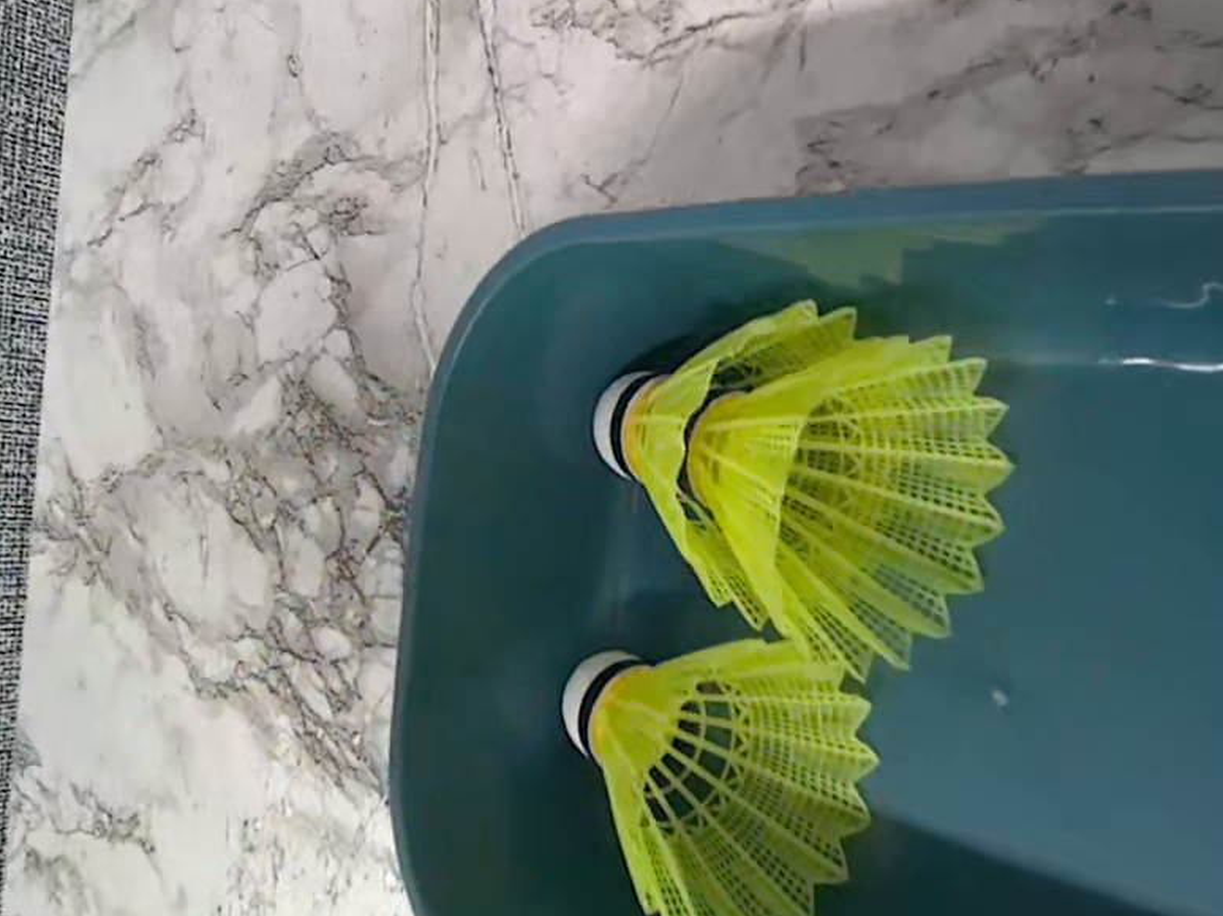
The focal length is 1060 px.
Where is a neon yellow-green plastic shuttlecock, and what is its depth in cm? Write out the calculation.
Location: (849, 463)
Opposite edges: (808, 364), (921, 635)
Size in the image = √((921 − 808)² + (635 − 364)²) = 294 px
Actual size ≈ 6.0 cm
Depth = focal length × actual size ÷ size in the image = 1060 × 6.0 ÷ 294 = 21.6 cm
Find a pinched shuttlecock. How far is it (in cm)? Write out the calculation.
Location: (722, 739)
Opposite edges: (618, 832), (855, 732)
Size in the image = √((855 − 618)² + (832 − 732)²) = 257 px
Actual size ≈ 5.9 cm
Depth = focal length × actual size ÷ size in the image = 1060 × 5.9 ÷ 257 = 24.3 cm
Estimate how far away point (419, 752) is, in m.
0.258
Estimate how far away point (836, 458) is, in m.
0.223
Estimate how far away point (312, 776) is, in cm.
40.2
